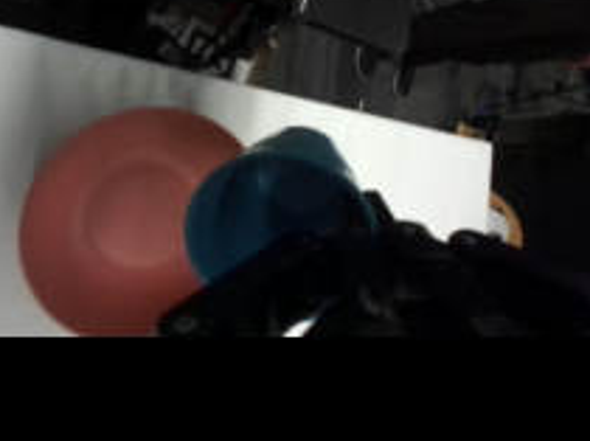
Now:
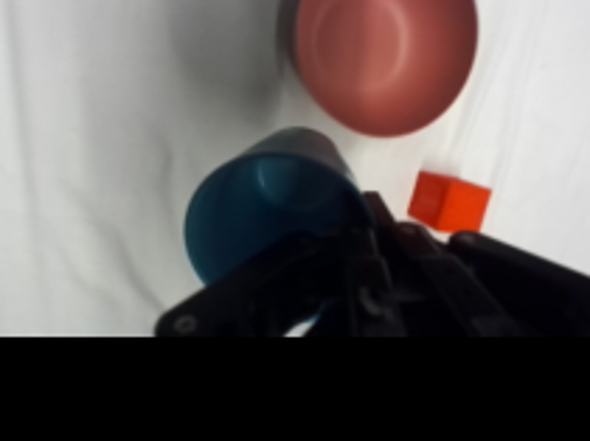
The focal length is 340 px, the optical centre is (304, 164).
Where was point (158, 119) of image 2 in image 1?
out of view
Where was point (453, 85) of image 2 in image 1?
hidden
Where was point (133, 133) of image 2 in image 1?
out of view
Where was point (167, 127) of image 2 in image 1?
out of view
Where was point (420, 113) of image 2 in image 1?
hidden
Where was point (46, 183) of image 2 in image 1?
out of view
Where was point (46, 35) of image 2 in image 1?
out of view
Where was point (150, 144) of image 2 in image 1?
out of view
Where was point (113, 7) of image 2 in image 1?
out of view
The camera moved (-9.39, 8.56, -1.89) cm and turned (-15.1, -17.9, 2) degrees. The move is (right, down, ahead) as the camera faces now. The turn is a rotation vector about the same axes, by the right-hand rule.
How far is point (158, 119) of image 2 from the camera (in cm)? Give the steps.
Same point in image 1: out of view, so can't triangulate
Estimated depth ≈ 30.6 cm
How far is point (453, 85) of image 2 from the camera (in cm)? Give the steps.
Same point in image 1: hidden, so can't triangulate
Estimated depth ≈ 32.8 cm
